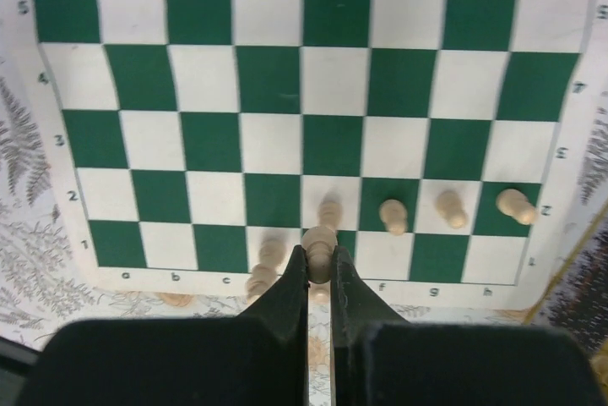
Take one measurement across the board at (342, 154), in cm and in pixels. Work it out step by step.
True size ≈ 33.2 cm
Opposite edges: (47, 154), (582, 154)
Size in pixels = 582 - 47 = 535 px
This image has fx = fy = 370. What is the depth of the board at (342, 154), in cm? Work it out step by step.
Distance from the camera = focal length × true size / size in pixels = 370 × 33.2 / 535 = 23.0 cm
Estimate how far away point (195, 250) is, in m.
0.255
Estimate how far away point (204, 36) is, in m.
0.200
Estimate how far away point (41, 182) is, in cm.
24.2
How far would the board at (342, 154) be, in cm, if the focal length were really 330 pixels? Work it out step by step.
Distance from the camera = focal length × true size / size in pixels = 330 × 33.2 / 535 = 20.5 cm
